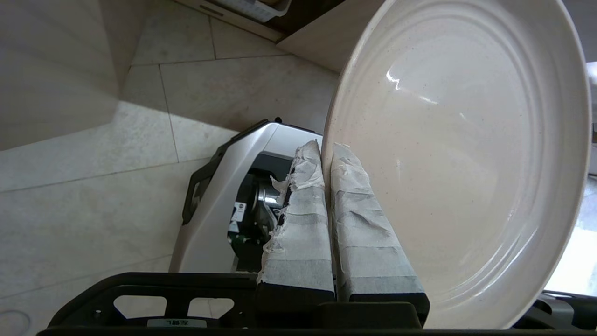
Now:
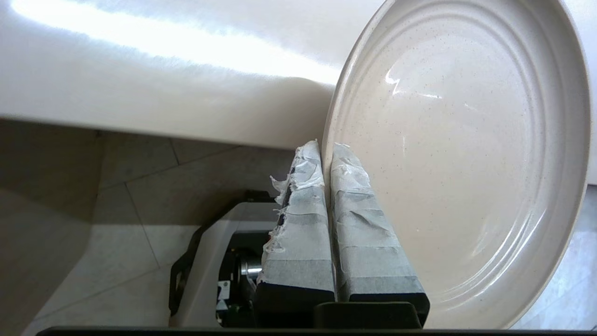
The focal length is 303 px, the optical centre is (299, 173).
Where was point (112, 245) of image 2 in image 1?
[135, 127]
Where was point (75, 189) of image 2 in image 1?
[119, 29]
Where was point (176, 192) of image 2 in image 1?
[207, 88]
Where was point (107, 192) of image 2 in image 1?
[139, 70]
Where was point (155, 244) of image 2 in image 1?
[178, 137]
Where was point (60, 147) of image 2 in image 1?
out of view
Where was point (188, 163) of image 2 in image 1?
[225, 60]
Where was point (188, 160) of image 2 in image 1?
[226, 57]
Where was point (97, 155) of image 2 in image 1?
[139, 18]
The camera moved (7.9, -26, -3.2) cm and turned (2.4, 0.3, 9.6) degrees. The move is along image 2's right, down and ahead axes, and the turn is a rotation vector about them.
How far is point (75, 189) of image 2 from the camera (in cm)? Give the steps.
Match in image 1: (119, 29)
Lens distortion: small
Corrected for the turn = (119, 29) rotated by (-2.4, -0.3, -9.6) degrees = (100, 75)
Parallax in y = 75 − 189 = -114 px
Pixels from centre = 75 − 173 = -98 px
Depth = (focal length × move down − pixels from centre × move ahead) / parallax = (303 × (-26) − (-98) × (-3.2)) / (-114) = (-7878 − 313.6) / (-114) = -8191.6 / (-114) = 71.9 cm
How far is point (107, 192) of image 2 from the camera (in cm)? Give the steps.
Match in image 1: (139, 70)
Lens distortion: small
Corrected for the turn = (139, 70) rotated by (-2.4, -0.3, -9.6) degrees = (125, 111)
Parallax in y = 111 − 192 = -81 px
Pixels from centre = 111 − 173 = -62 px
Depth = (focal length × move down − pixels from centre × move ahead) / parallax = (303 × (-26) − (-62) × (-3.2)) / (-81) = (-7878 − 198.4) / (-81) = -8076.4 / (-81) = 99.7 cm
